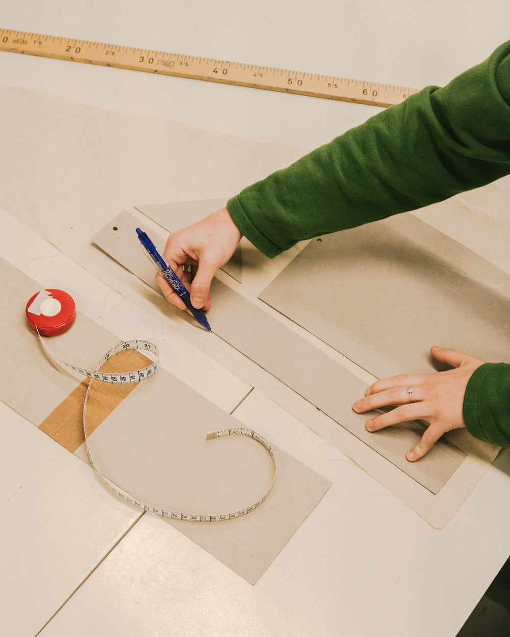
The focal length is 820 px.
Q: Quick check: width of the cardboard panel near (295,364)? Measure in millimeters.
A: 51 millimeters
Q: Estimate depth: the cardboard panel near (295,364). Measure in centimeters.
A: 95.2 centimeters
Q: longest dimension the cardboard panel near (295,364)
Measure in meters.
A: 0.494 meters
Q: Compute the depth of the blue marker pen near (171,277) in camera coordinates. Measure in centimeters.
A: 91.6 centimeters
